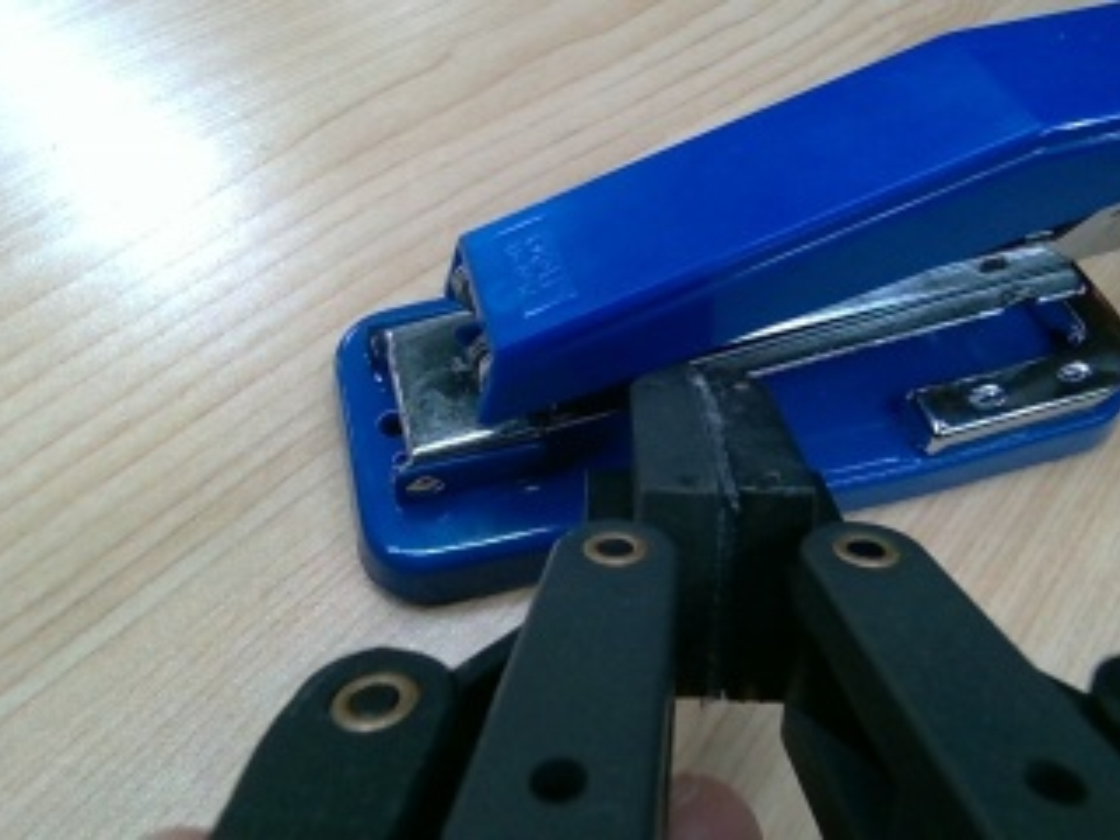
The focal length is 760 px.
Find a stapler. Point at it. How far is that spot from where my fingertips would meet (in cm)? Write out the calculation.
Where the fingertips would meet: at (685, 463), depth ≈ 11.2 cm
Stapler: at (834, 253), depth ≈ 9.3 cm
Ahead = object depth - fingertip depth = 9.3 - 11.2 = -1.9 cm
Right of the fingertips ≈ 1.7 cm
Down from the fingertips ≈ -2.7 cm
Total distance = sqrt(ahead^2 + right^2 + down^2) = sqrt((-1.9)^2 + 1.7^2 + (-2.7)^2) = 3.7 cm
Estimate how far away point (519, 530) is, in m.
0.105
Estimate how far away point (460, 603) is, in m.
0.109
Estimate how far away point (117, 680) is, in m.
0.100
